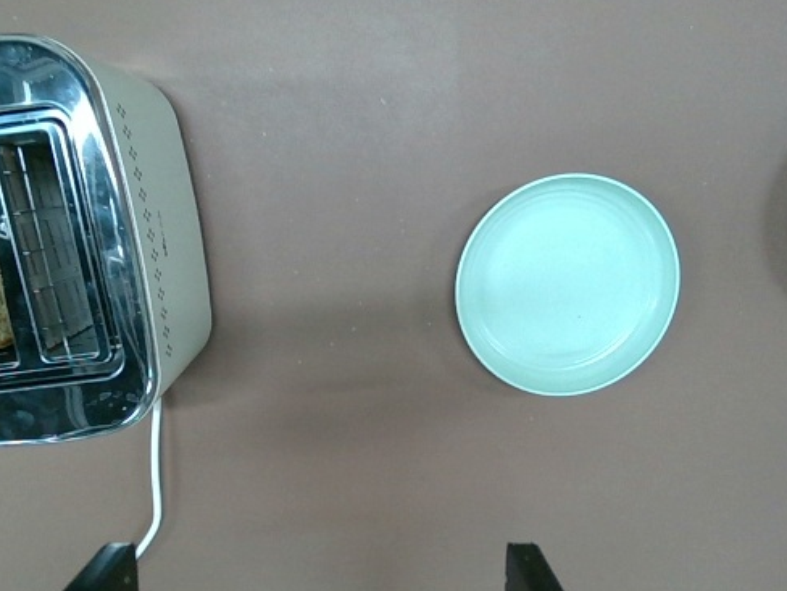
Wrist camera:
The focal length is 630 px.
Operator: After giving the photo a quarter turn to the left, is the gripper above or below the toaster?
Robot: Above
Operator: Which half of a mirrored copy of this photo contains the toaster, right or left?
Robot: Right
